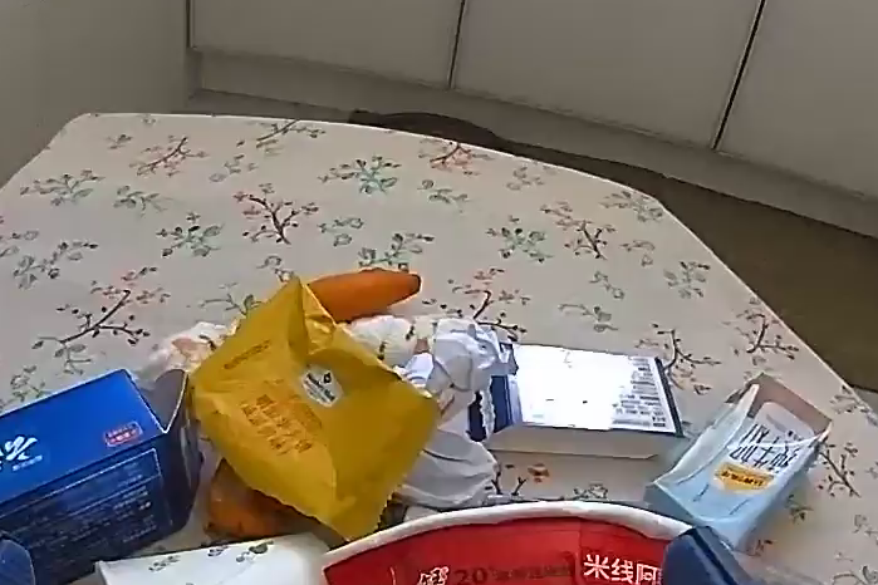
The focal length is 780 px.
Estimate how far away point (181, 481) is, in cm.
30.6
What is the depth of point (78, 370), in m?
0.375
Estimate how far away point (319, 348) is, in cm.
32.1
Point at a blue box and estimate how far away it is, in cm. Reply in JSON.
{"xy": [89, 471], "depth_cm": 26.8}
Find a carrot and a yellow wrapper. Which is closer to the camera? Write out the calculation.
Carrot: at (354, 295), depth ≈ 38.8 cm
Yellow wrapper: at (313, 419), depth ≈ 30.6 cm
Compare the depths: 30.6 < 38.8
Answer: yellow wrapper
